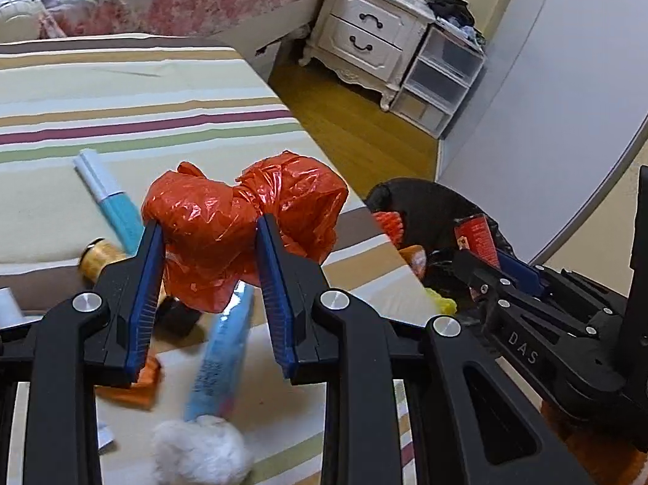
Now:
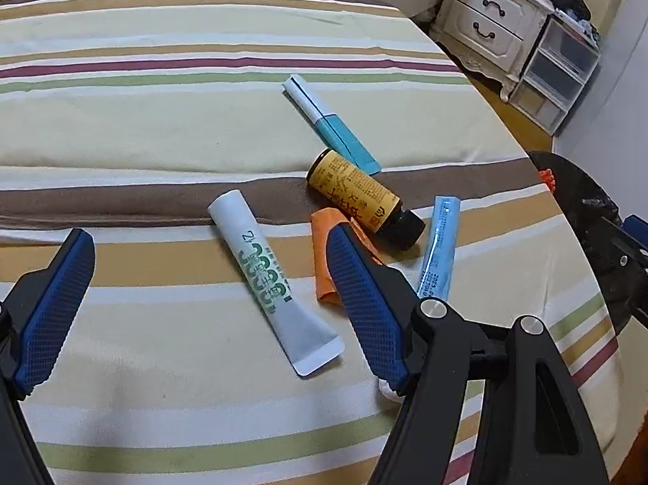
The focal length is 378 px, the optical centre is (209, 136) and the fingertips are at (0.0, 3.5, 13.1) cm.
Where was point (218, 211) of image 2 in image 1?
out of view
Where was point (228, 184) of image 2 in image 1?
[8, 276]
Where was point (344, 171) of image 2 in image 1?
[105, 263]
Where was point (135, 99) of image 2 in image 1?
out of view
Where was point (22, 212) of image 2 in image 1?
out of view
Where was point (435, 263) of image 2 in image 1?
[216, 350]
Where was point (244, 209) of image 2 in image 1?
[12, 306]
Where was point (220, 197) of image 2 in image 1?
out of view
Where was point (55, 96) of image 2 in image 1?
out of view
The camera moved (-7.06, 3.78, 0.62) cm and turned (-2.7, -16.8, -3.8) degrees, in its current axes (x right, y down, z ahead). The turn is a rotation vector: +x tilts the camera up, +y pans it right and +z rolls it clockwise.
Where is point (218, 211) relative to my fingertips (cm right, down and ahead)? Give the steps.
Match in image 1: out of view, so can't triangulate
Depth by eye ≈ 17.9 cm
Right of the camera = (x - centre x) × depth / focal length = (218 - 209) × 17.9 / 378 = 0.4 cm
Down from the camera = (y - centre y) × depth / focal length = (211 - 136) × 17.9 / 378 = 3.6 cm
From the fingertips = (right, down, depth) - fingertips = (0.4, 3.6, 17.9) - (0.0, 3.5, 13.1) = (0.4, 0.1, 4.8) cm
Between the fingers? no
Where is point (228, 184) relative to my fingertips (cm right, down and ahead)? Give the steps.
Match in image 1: (8, 276)
Lens distortion: too large to triangulate
Depth by eye ≈ 20.5 cm
Right of the camera = (x - centre x) × depth / focal length = (228 - 209) × 20.5 / 378 = 1.0 cm
Down from the camera = (y - centre y) × depth / focal length = (184 - 136) × 20.5 / 378 = 2.6 cm
From the fingertips = (right, down, depth) - fingertips = (1.0, 2.6, 20.5) - (0.0, 3.5, 13.1) = (1.0, -0.9, 7.4) cm
Between the fingers? no
